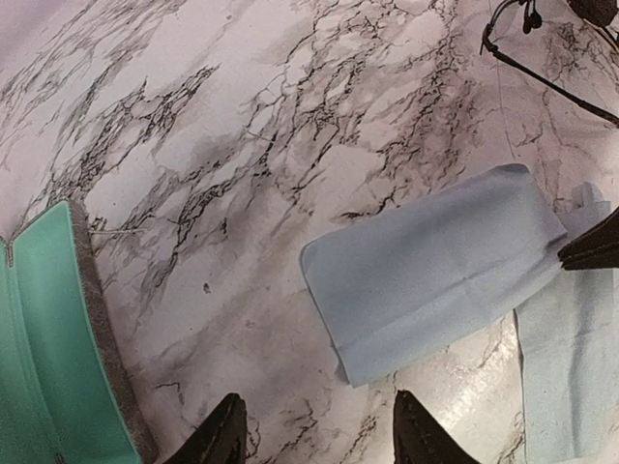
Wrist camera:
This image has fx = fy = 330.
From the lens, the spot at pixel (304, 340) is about 5.6 inches away.
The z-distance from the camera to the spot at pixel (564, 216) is 5.8 inches.
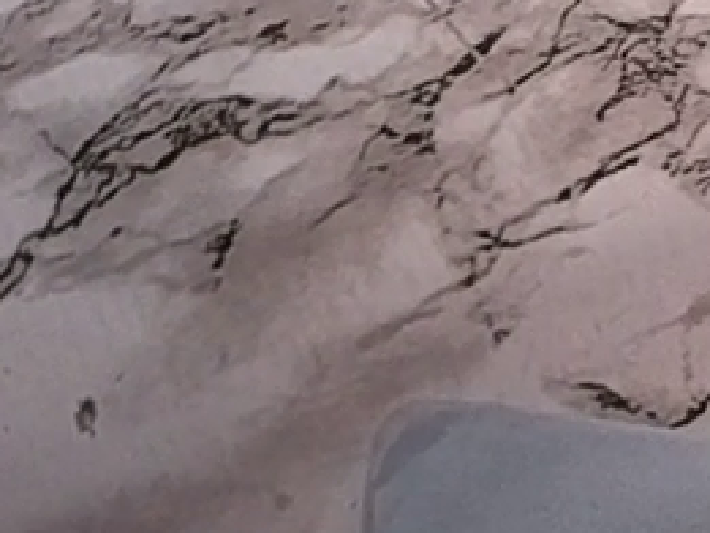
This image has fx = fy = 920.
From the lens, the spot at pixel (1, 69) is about 5.5 inches away.
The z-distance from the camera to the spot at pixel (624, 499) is 5.3 inches.
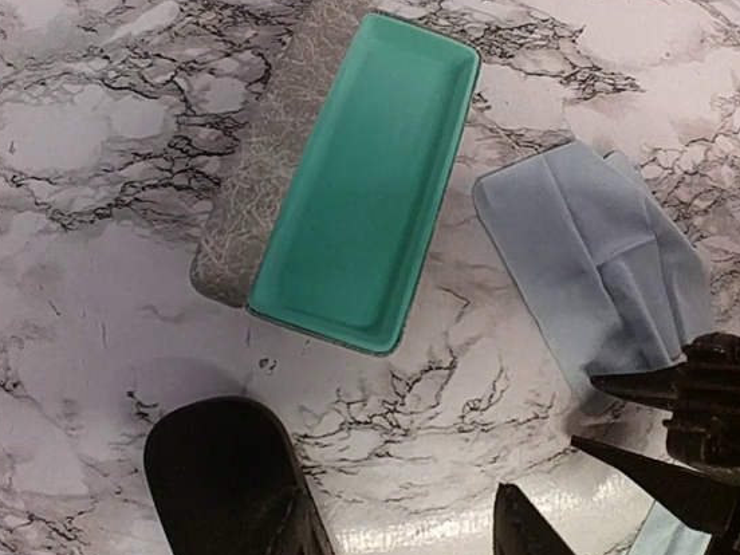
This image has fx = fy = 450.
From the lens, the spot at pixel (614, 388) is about 7.4 inches away.
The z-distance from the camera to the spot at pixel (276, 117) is 4.6 inches.
